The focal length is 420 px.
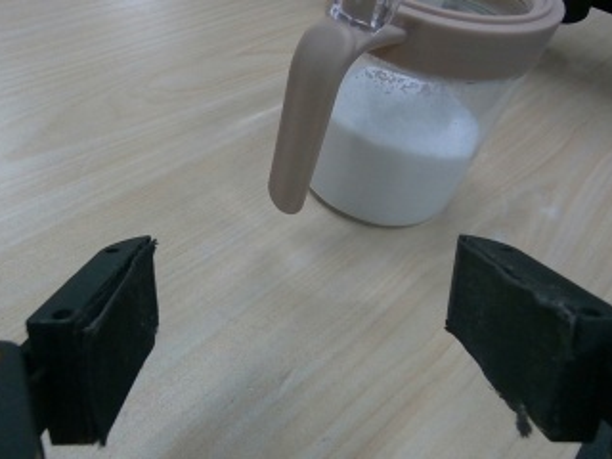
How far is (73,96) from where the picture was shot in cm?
22.2

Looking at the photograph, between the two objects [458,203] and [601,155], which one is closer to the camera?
[458,203]

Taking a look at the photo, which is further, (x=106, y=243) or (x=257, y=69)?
(x=257, y=69)

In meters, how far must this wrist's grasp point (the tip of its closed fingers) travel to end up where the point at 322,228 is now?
0.079

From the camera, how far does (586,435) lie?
0.073 m

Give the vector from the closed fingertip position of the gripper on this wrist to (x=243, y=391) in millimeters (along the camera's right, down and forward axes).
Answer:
(-22, 48, 24)

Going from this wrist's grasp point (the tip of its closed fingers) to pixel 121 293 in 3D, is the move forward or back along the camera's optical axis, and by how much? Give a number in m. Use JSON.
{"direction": "back", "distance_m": 0.040}

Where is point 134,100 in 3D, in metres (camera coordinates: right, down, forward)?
(-0.098, -0.074, 0.229)

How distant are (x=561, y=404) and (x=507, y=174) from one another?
18.9 centimetres

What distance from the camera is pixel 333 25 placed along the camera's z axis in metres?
0.123

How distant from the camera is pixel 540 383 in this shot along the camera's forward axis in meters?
0.075

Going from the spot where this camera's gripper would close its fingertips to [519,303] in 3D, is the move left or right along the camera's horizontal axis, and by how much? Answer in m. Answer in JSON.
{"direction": "right", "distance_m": 0.038}

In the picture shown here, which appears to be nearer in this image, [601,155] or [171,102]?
[171,102]

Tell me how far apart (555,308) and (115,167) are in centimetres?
18.6

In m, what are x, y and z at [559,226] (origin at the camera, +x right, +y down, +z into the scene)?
(0.125, -0.001, 0.217)

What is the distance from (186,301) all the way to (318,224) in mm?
70

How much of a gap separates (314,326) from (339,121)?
0.081 m

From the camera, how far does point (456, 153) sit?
0.173 m

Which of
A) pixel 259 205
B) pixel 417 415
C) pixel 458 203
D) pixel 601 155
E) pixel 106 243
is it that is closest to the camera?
pixel 417 415

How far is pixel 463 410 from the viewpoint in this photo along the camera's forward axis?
14.7 cm

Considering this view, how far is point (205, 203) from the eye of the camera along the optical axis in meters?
0.188

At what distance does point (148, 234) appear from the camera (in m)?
0.172

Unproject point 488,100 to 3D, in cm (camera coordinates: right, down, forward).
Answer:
(6.5, -4.6, 15.3)

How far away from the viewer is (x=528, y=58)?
139mm

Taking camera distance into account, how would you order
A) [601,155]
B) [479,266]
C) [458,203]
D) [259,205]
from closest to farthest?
[479,266], [259,205], [458,203], [601,155]

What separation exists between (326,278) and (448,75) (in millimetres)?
87
